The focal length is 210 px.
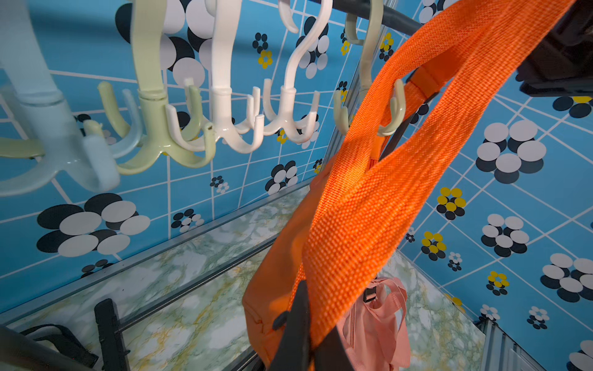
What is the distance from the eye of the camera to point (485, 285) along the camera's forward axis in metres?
0.635

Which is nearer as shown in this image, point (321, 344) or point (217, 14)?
point (321, 344)

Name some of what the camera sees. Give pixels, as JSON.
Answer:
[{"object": "pale green hook", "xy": [393, 112]}]

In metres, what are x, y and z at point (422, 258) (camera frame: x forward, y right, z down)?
(0.759, 0.423, 0.288)

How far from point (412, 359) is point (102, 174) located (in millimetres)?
693

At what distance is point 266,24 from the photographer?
1.398 ft

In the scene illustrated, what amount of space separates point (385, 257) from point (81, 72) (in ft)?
1.457

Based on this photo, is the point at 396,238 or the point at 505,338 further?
the point at 505,338

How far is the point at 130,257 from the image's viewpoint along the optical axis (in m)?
0.519

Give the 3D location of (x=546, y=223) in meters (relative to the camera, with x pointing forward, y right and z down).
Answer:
(0.506, 0.586, 0.113)

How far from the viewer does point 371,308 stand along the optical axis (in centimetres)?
50.7

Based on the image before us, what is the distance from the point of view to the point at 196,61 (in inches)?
15.02

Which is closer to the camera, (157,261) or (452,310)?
(157,261)

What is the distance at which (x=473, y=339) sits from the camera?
585mm

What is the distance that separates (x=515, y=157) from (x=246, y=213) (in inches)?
29.92

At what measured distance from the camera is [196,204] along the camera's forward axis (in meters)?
0.587

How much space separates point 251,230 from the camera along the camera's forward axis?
2.130 feet

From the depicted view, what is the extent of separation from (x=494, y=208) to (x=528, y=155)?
15.0cm
